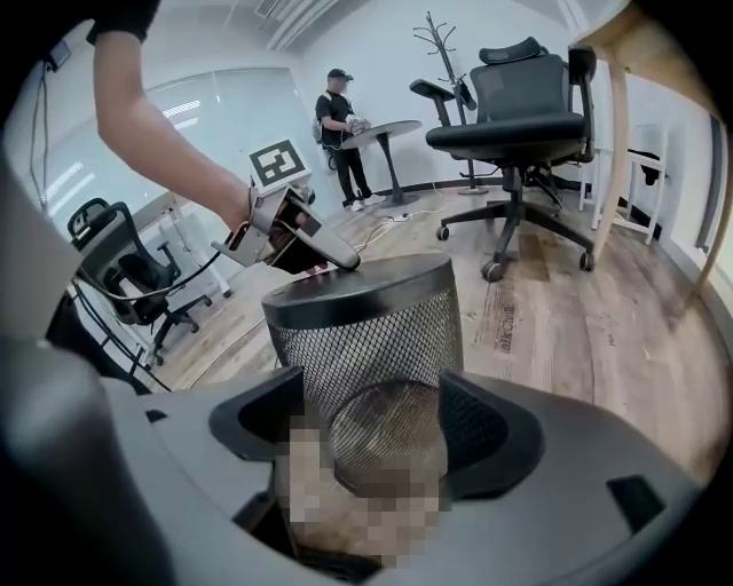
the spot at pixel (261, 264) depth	1450 millimeters
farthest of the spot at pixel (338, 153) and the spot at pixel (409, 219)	The spot at pixel (338, 153)
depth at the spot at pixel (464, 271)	573 millimeters
